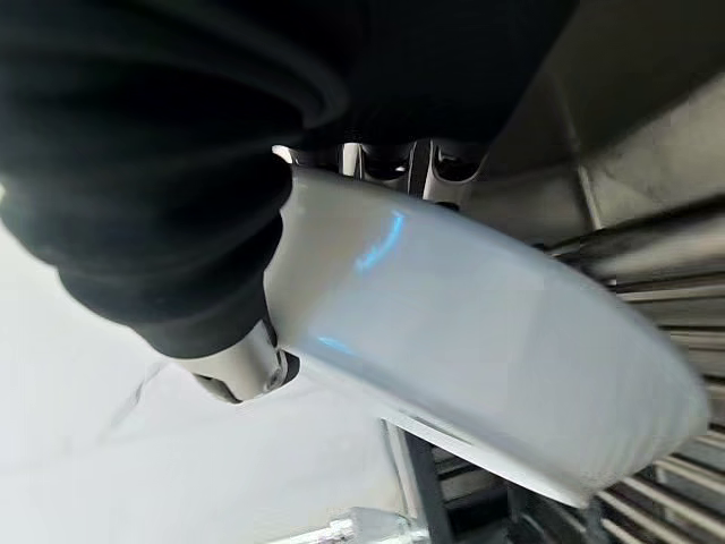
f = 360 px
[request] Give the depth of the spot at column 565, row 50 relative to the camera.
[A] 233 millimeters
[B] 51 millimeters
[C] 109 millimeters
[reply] [C] 109 millimeters
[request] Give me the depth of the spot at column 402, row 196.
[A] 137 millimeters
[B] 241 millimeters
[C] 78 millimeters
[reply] [C] 78 millimeters
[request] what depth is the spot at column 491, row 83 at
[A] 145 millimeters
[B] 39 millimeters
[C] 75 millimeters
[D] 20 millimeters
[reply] [C] 75 millimeters
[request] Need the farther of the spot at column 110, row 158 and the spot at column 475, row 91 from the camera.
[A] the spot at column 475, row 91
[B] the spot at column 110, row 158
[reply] [A] the spot at column 475, row 91
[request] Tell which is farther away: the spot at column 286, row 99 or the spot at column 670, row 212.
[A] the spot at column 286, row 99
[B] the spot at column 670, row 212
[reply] [B] the spot at column 670, row 212
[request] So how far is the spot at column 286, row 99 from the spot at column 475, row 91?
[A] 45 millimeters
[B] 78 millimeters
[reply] [A] 45 millimeters
